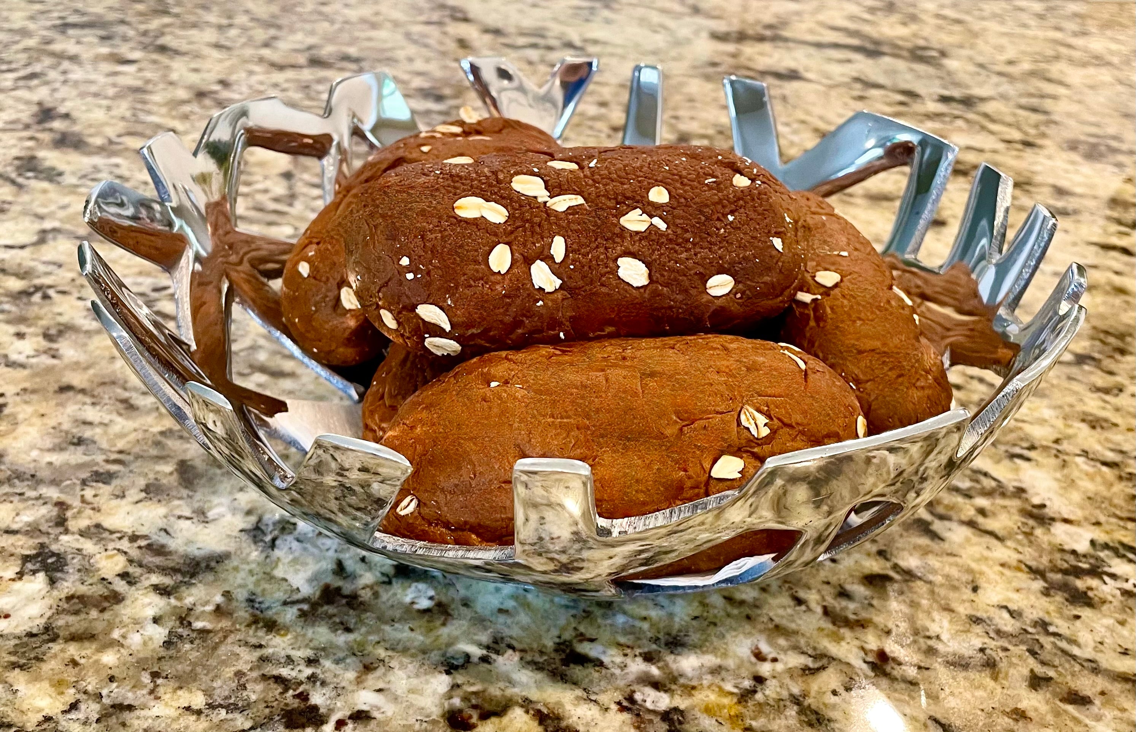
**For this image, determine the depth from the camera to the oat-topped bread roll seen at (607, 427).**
Approx. 41.5 cm

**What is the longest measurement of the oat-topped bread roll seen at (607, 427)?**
Approx. 13.6 cm

